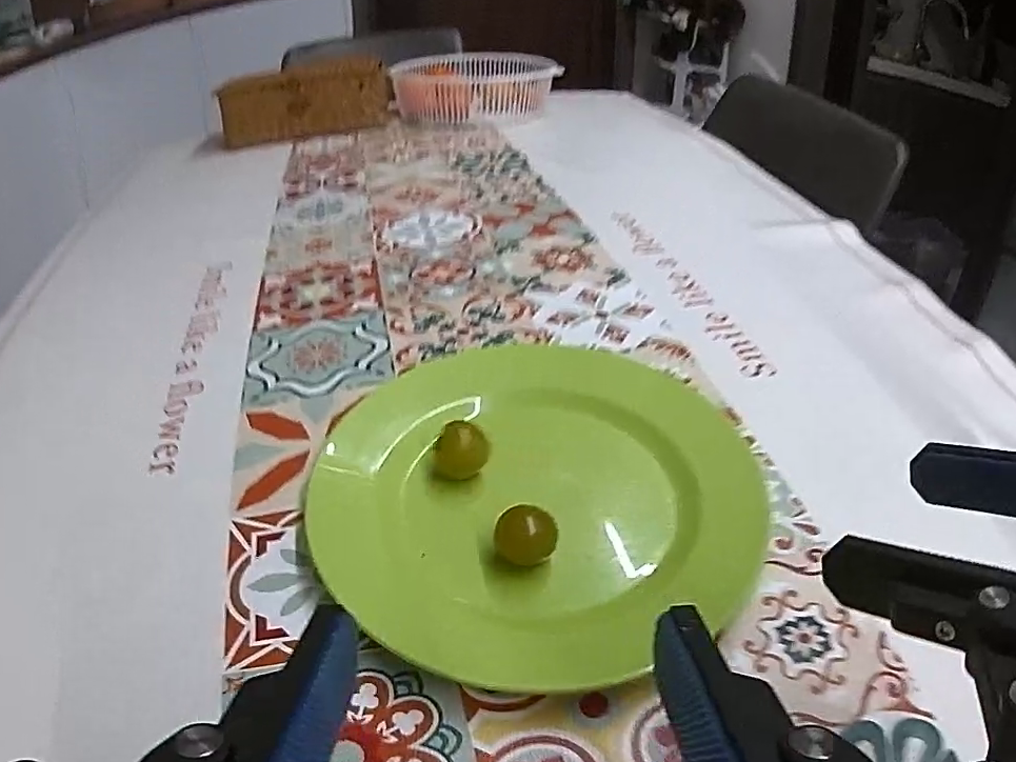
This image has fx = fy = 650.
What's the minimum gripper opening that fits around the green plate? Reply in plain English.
I'd put it at 21.2 centimeters.
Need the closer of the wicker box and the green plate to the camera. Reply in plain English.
That's the green plate.
